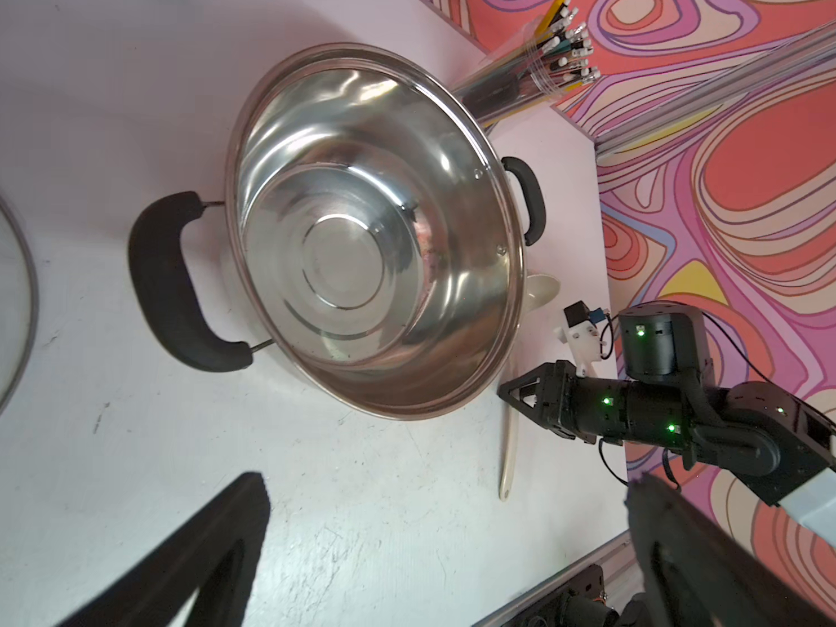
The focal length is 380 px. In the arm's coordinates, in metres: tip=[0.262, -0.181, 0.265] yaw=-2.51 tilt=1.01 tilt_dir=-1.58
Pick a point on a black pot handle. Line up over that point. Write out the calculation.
Black pot handle: pixel (186, 337)
Where the gripper would land: (207, 435)
Error right in the image ~ -0.043 m
Error up in the image ~ 0.048 m
Image right, in the arm's axes = (cos(yaw), sin(yaw)) = (cos(-2.51), sin(-2.51)) = (-0.807, -0.590)
Image up, in the arm's axes = (-sin(yaw), cos(yaw)) = (0.590, -0.807)
Move = error right * image right + error up * image up = -0.043 * (-0.807, -0.590) + 0.048 * (0.590, -0.807) = (0.063, -0.013) m
New position = tip + move = (0.262, -0.181) + (0.063, -0.013) = (0.325, -0.194) m
Length of the move = sqrt(0.063**2 + (-0.013)**2) = 0.064 m
Lined up before moving (within 0.02 m)? 0.064 >= 0.02, so no
